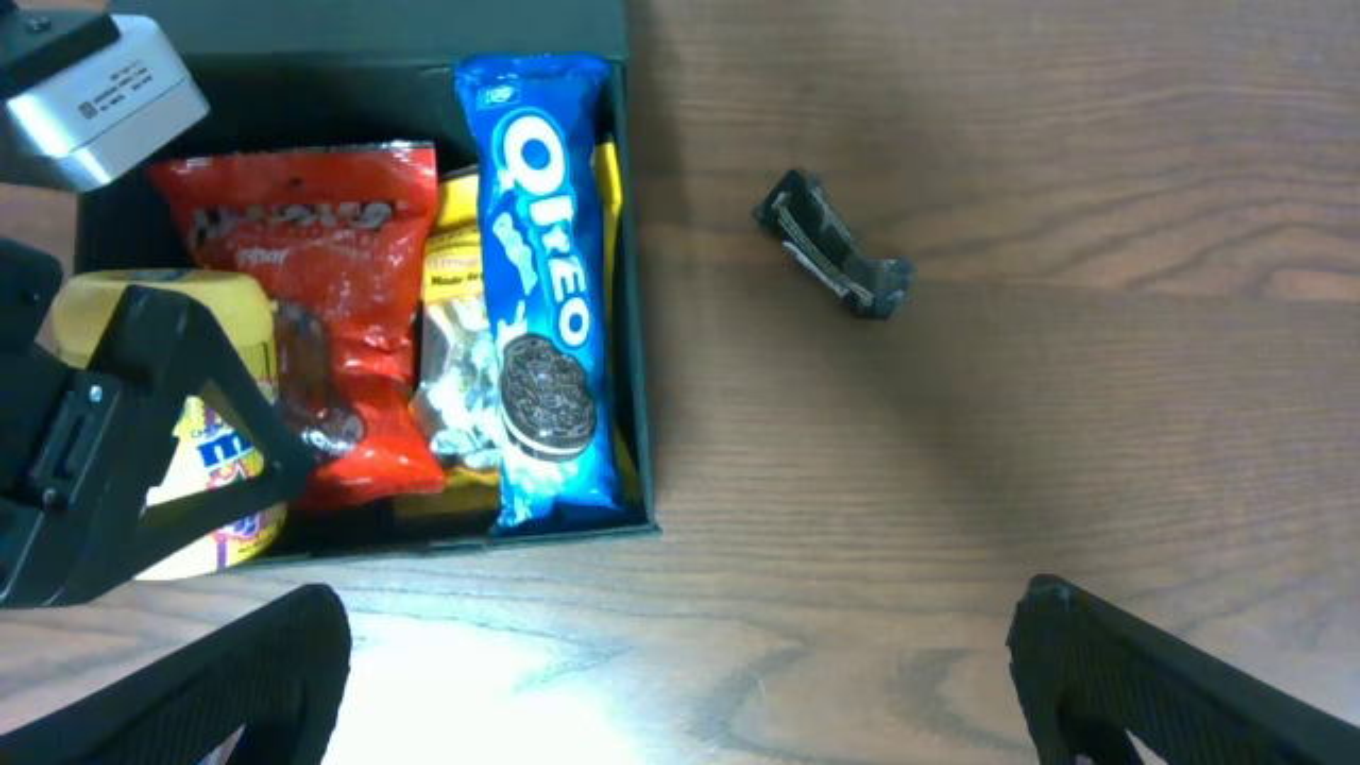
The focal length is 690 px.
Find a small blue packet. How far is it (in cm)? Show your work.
Pixel: (525, 94)
Edges: (531, 56), (545, 519)
Apparent span = √((545 - 531)² + (519 - 56)²) = 463 px
Real span ≈ 17.0 cm
Depth = focal length · real span / apparent span = 690 · 17.0 / 463 = 25.3 cm
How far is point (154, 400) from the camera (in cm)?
14.7
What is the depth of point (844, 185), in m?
0.354
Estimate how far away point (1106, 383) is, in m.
0.351
